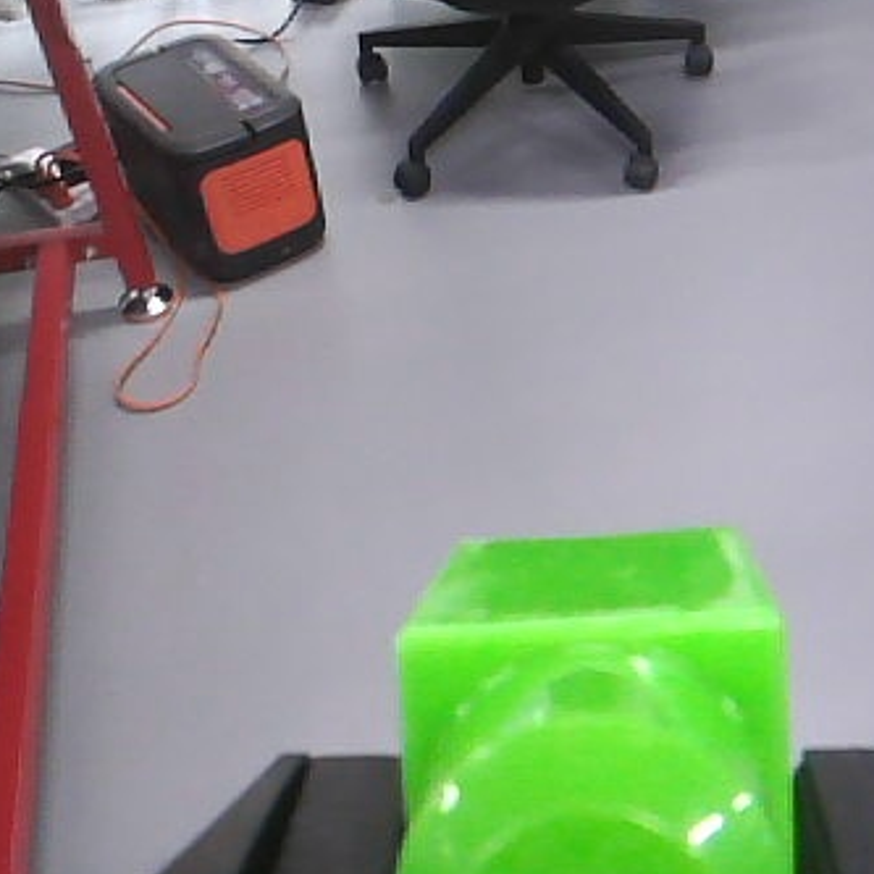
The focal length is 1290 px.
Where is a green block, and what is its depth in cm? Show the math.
Pixel: (597, 751)
Edges: (405, 843), (791, 843)
Apparent span = 791 − 405 = 386 px
Real span ≈ 2.8 cm
Depth = focal length × real span / apparent span = 1290 × 2.8 / 386 = 9.4 cm
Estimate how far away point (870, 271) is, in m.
1.947
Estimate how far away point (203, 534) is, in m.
1.620
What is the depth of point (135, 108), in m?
1.869
